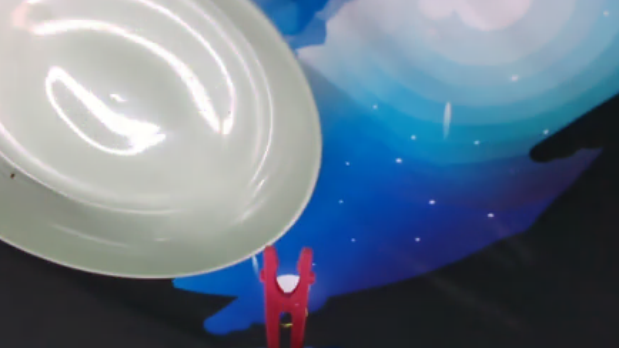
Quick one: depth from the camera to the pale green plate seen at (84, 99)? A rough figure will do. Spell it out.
three hundred two millimetres
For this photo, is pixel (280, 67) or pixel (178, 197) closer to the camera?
pixel (280, 67)
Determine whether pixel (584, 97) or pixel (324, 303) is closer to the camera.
pixel (584, 97)
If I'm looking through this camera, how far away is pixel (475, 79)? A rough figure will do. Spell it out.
two hundred eighty-six millimetres
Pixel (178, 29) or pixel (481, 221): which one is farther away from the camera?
pixel (481, 221)
